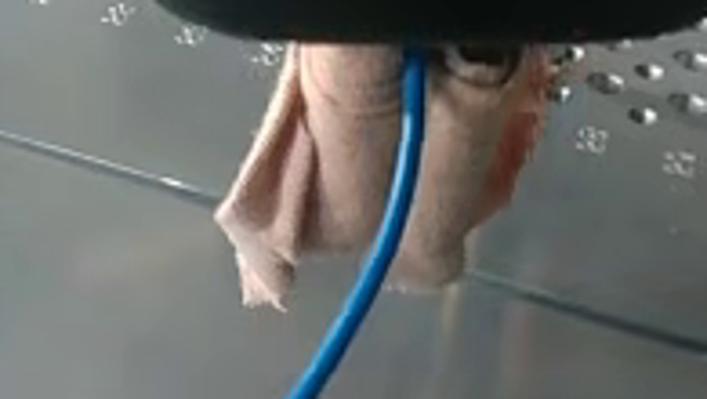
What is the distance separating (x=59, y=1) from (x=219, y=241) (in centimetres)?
9.5

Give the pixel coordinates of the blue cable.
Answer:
(346, 313)

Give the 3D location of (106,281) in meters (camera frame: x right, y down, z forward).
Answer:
(-0.046, 0.015, 0.206)

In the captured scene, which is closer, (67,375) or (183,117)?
(67,375)

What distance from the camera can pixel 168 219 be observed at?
0.22m

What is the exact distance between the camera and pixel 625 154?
25.6 centimetres

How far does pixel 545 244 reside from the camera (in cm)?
22.9

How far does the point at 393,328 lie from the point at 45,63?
0.11 metres

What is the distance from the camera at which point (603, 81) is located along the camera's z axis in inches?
10.98

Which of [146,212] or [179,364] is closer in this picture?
[179,364]

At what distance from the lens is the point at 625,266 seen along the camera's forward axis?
0.23 meters

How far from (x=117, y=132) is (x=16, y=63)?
0.04 meters

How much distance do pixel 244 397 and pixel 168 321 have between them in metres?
0.02

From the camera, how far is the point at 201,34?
273 millimetres

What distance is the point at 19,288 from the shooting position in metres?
0.20

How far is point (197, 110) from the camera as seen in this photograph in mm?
249

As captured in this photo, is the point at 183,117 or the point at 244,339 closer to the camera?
the point at 244,339

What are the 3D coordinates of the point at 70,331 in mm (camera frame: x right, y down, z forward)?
(-50, 24, 196)
